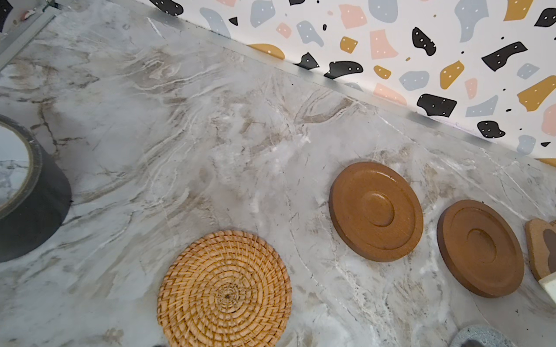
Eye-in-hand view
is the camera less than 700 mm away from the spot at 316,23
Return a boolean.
true

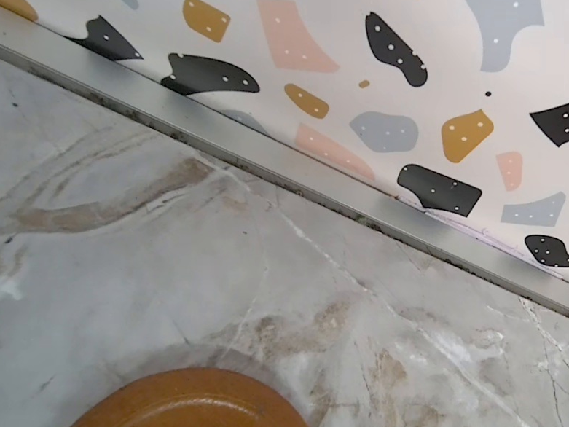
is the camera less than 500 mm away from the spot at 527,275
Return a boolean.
true

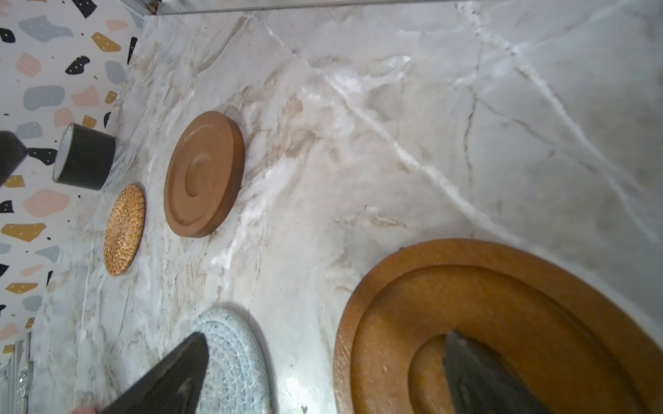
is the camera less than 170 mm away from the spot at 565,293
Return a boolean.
true

